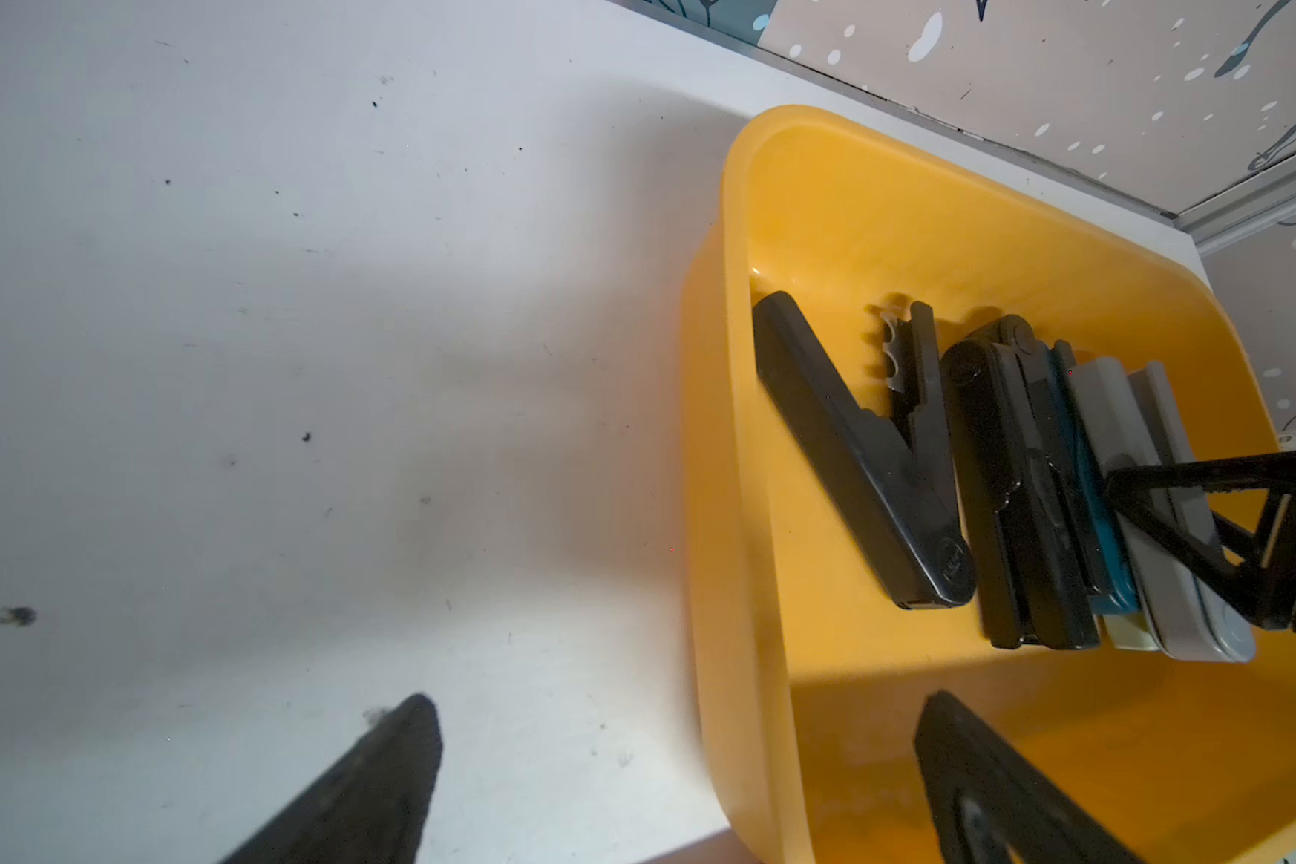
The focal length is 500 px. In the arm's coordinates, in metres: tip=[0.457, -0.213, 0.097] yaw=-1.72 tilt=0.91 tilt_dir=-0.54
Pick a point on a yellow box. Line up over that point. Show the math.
Yellow box: at (1216, 762)
Going straight down, the gripper lands at: (570, 678)
Error right in the image ≈ 0.290 m
Error up in the image ≈ -0.041 m
Image right, in the arm's axes = (cos(yaw), sin(yaw)) = (cos(-1.72), sin(-1.72)) = (-0.149, -0.989)
Image up, in the arm's axes = (-sin(yaw), cos(yaw)) = (0.989, -0.149)
Move = error right · image right + error up · image up = 0.290 · (-0.149, -0.989) + (-0.041) · (0.989, -0.149) = (-0.084, -0.281) m
Target = tip + move = (0.457, -0.213) + (-0.084, -0.281) = (0.373, -0.494) m
Length of the move = √((-0.084)² + (-0.281)²) = 0.293 m
Already lined up (within 0.02 m)? 0.293 ≥ 0.02, so no
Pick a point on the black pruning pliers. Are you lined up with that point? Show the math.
Black pruning pliers: at (880, 462)
Going straight down, the gripper lands at: (570, 678)
Error right in the image ≈ 0.113 m
Error up in the image ≈ 0.074 m
Image right, in the arm's axes = (cos(yaw), sin(yaw)) = (cos(-1.72), sin(-1.72)) = (-0.149, -0.989)
Image up, in the arm's axes = (-sin(yaw), cos(yaw)) = (0.989, -0.149)
Move = error right · image right + error up · image up = 0.113 · (-0.149, -0.989) + 0.074 · (0.989, -0.149) = (0.056, -0.123) m
Target = tip + move = (0.457, -0.213) + (0.056, -0.123) = (0.513, -0.336) m
Length of the move = √(0.056² + (-0.123)²) = 0.135 m
Lined up (within 0.02 m)? 0.135 ≥ 0.02, so no
